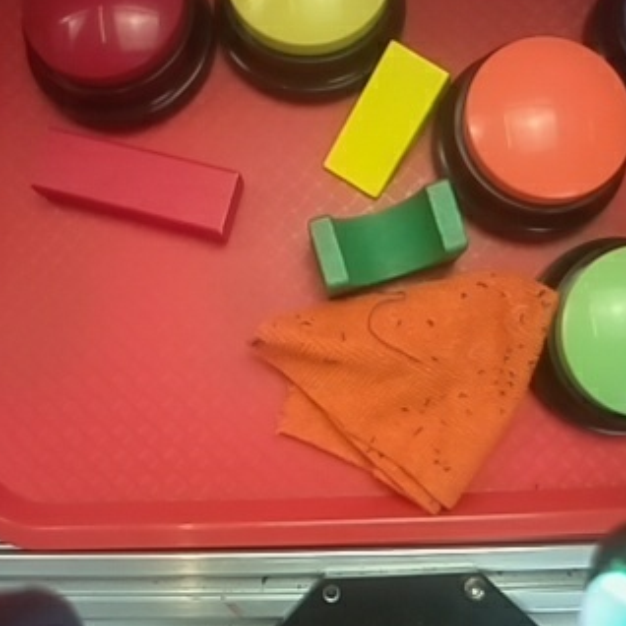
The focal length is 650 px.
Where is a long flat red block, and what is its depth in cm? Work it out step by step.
Position in the image: (138, 184)
Endpoints: (33, 158), (232, 208)
Size in pixels = sqrt((232 - 33)**2 + (208 - 158)**2) = 205 px
True size ~ 9.3 cm
Distance = focal length * true size / size in pixels = 650 * 9.3 / 205 = 29.5 cm
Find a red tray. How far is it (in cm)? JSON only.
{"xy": [105, 428], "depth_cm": 28.7}
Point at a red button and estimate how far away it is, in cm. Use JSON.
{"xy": [107, 10], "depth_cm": 25.8}
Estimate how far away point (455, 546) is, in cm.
27.8
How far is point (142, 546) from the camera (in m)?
0.276
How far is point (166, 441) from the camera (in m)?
0.287
